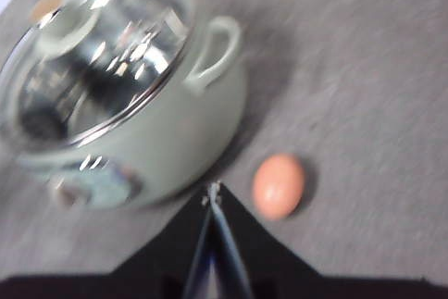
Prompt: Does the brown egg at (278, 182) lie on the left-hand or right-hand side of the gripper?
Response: right

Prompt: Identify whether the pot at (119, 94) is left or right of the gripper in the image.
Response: left

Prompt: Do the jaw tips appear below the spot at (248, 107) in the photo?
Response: yes

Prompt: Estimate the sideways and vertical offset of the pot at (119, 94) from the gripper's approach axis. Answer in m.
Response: 0.120 metres left and 0.100 metres down

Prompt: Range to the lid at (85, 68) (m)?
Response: 0.523 metres

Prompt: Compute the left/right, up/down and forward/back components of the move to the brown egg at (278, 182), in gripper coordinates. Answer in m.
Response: 0.057 metres right, 0.112 metres down and 0.198 metres forward

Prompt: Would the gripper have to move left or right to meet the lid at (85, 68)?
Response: left

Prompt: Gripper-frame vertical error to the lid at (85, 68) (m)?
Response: 0.064 metres down

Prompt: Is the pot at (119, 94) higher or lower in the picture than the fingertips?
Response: higher

